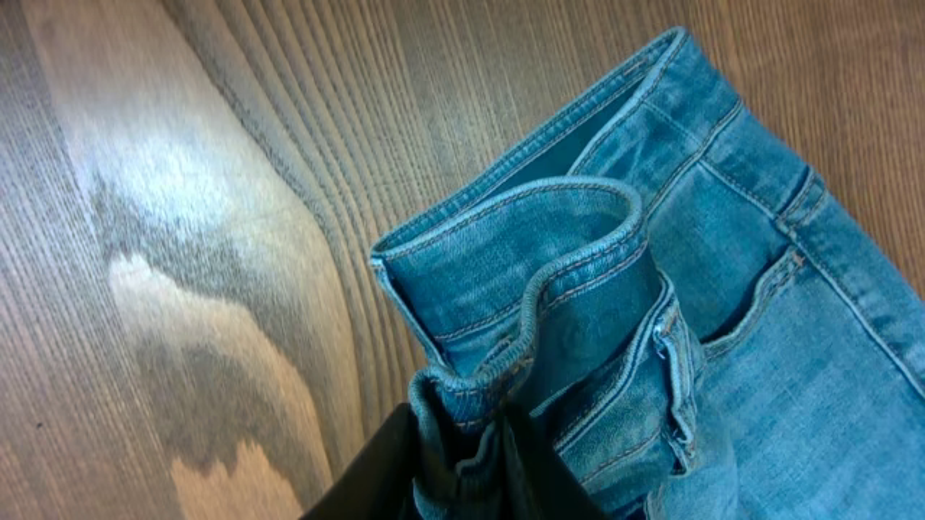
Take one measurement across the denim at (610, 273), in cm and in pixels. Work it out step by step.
True span ≈ 22.8 cm
Endpoints: (376, 273), (898, 273)
Apparent span = 898 − 376 = 522 px
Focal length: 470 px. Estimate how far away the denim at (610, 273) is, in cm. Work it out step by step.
Distance from the camera = focal length × true span ÷ apparent span = 470 × 22.8 ÷ 522 = 20.5 cm
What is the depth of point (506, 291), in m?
0.191
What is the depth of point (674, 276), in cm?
19.3
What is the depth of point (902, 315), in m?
0.199
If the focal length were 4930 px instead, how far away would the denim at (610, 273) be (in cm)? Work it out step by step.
Distance from the camera = focal length × true span ÷ apparent span = 4930 × 22.8 ÷ 522 = 215.3 cm
